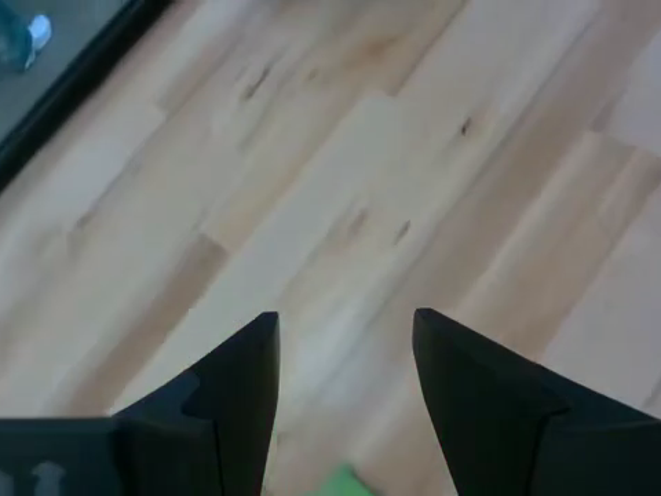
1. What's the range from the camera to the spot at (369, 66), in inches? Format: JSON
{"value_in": 12.4}
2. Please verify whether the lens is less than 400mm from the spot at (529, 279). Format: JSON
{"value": true}
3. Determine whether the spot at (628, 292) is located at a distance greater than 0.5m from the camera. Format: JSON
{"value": false}
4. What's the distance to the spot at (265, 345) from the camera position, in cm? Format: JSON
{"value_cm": 8.4}
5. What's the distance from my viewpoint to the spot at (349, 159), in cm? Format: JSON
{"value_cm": 29.0}
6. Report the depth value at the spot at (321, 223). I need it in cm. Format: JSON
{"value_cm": 27.8}
